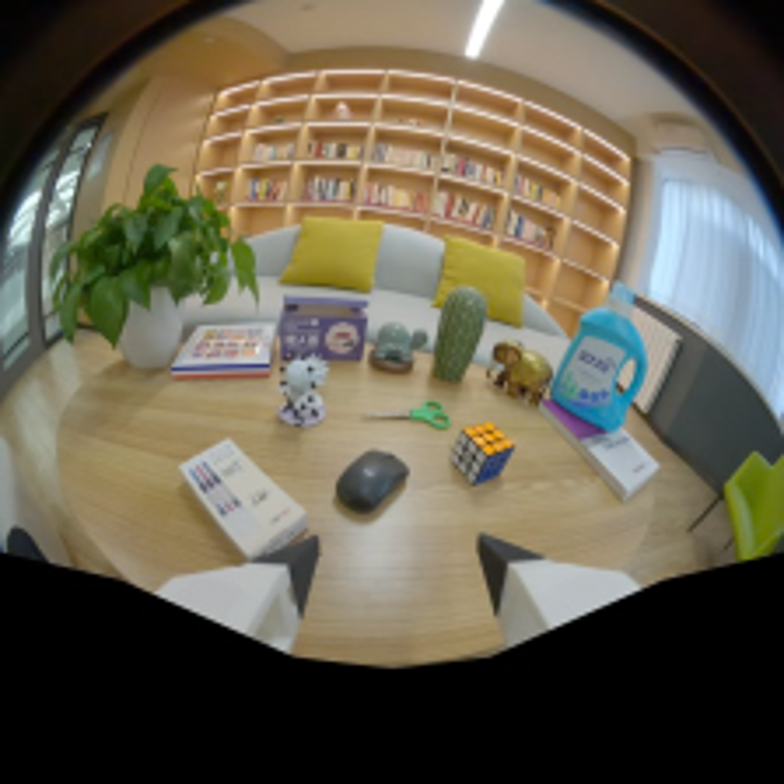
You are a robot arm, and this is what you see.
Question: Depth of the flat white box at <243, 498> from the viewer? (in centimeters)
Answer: 26.1 cm

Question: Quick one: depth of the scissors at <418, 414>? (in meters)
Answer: 0.468 m

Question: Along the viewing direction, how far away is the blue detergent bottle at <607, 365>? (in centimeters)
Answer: 44.6 cm

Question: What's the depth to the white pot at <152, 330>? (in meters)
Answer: 0.397 m

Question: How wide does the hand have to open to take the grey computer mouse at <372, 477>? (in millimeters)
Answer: 52 mm

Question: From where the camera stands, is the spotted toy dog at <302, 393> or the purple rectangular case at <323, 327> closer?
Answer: The spotted toy dog

